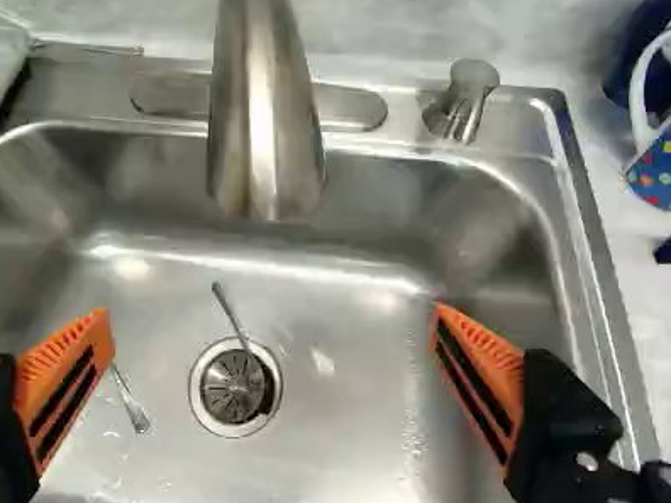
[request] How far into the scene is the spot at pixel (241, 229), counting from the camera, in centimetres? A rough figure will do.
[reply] 51 cm
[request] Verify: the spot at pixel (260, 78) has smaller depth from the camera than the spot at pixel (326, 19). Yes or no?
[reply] Yes
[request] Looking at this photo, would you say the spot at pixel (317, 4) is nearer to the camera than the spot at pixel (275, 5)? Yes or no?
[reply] No
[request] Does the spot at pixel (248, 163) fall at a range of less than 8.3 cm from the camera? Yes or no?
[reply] No
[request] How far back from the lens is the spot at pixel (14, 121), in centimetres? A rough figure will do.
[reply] 36 cm
